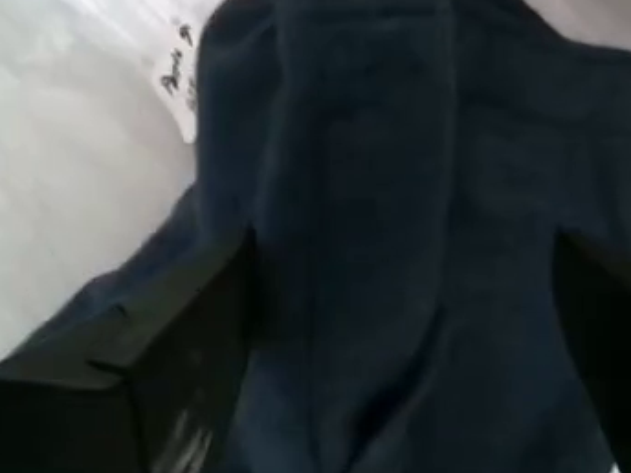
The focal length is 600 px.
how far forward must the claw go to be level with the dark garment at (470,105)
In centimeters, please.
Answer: Estimated 11.5 cm.
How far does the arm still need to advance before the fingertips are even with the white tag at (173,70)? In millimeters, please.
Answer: Roughly 140 mm ahead of the tips.
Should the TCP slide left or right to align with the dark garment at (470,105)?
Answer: Hmm, right.
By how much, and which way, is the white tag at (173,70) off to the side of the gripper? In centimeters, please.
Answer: Should be 8.2 cm to the left.
